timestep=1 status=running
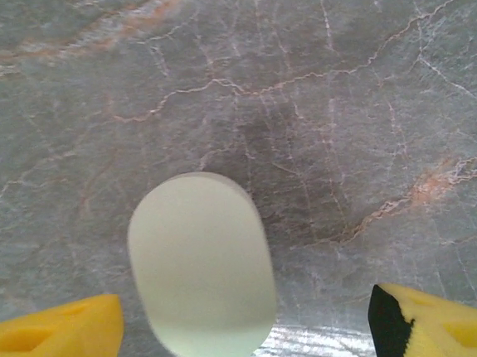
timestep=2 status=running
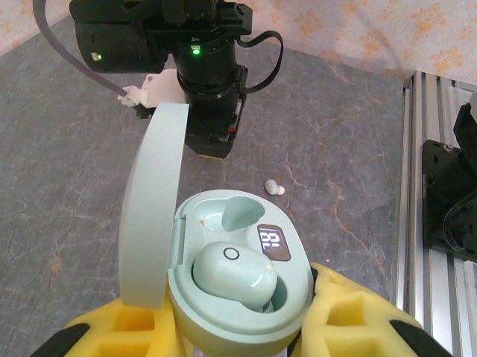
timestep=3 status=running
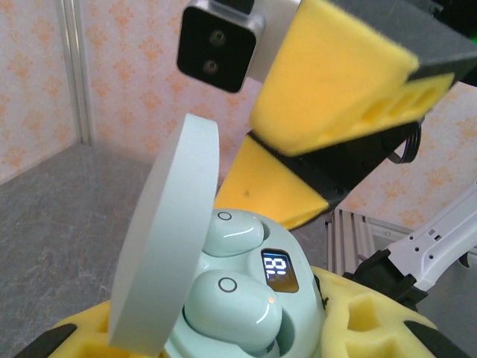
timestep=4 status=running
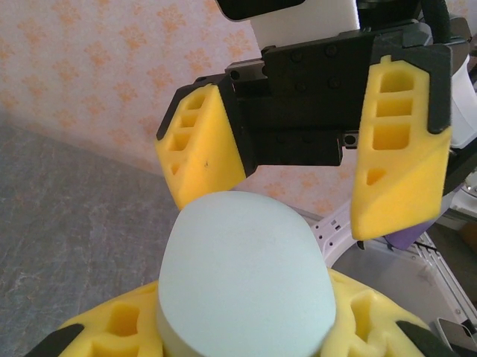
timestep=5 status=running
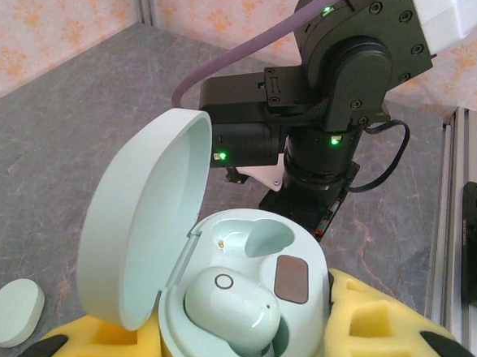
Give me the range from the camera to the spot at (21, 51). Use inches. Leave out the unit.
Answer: 22.1
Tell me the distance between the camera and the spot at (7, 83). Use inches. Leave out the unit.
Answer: 21.9
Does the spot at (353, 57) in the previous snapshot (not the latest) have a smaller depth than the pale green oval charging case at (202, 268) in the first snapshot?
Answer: No
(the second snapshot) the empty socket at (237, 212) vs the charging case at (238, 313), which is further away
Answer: empty socket
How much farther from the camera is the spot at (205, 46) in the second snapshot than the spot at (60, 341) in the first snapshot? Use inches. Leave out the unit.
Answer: 6.6
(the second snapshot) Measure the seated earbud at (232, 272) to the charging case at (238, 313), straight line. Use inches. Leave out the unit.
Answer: 0.4
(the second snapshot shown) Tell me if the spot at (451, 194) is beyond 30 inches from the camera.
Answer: No
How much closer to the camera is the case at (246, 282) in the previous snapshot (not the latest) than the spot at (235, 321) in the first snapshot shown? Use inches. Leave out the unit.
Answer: 1.0
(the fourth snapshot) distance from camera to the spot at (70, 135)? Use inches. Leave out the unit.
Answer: 29.8
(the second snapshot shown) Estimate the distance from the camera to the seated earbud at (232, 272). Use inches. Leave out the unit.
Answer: 2.7
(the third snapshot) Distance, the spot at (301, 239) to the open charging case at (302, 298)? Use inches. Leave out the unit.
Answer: 23.8
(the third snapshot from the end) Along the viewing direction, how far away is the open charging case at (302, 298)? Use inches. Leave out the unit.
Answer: 2.6
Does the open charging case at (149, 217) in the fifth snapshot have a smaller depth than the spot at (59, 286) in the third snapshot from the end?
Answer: Yes
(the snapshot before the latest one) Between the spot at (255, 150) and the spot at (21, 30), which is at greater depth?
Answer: spot at (21, 30)
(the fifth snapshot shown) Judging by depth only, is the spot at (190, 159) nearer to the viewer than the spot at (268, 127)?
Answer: Yes
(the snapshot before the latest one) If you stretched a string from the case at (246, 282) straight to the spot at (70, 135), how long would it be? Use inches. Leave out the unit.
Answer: 32.5
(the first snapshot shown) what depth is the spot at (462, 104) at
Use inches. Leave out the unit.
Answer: 4.3
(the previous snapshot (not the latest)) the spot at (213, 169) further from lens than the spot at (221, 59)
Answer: No
